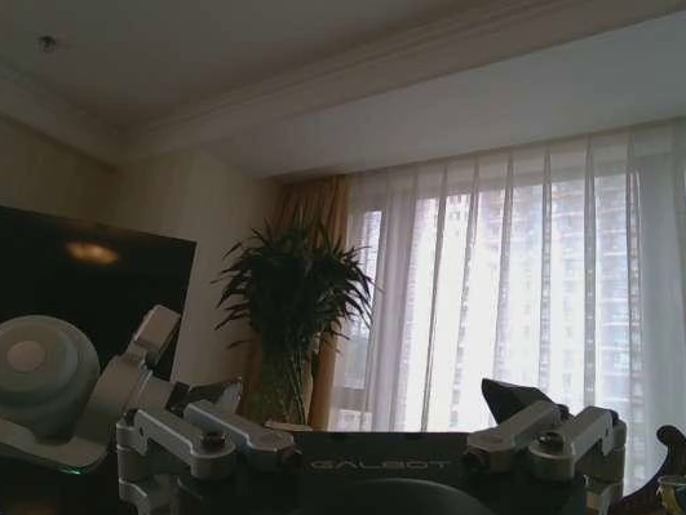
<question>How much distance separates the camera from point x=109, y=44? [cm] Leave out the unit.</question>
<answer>243.9</answer>
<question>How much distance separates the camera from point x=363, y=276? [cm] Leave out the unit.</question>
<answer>239.5</answer>
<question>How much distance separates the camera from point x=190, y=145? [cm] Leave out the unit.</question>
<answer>286.2</answer>
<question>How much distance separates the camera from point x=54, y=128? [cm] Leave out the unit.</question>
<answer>294.0</answer>
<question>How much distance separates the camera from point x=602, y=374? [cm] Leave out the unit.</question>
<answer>215.7</answer>
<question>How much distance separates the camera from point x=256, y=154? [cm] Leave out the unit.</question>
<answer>290.4</answer>
